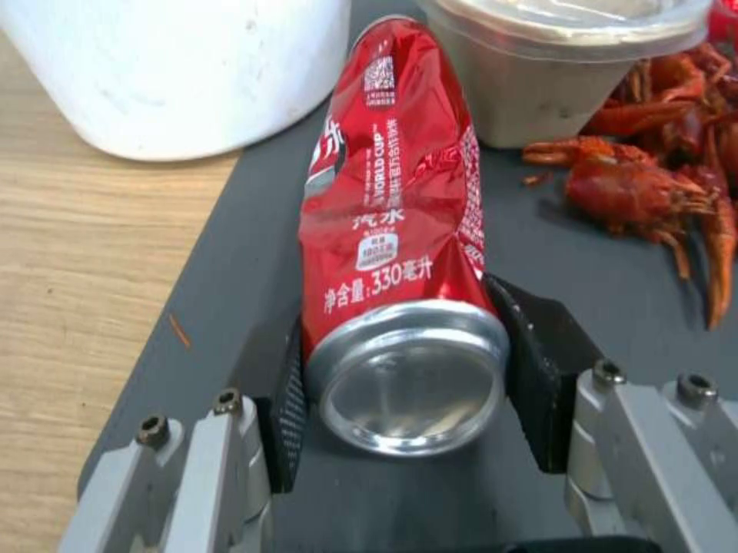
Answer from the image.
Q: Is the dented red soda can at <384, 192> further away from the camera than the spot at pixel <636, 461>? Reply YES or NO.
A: YES
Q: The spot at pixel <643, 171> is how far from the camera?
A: Looks like 15.8 cm.
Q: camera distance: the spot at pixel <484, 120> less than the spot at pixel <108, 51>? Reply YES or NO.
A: NO
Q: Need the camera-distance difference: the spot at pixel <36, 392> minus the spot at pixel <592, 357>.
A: It's 5.1 cm farther away.
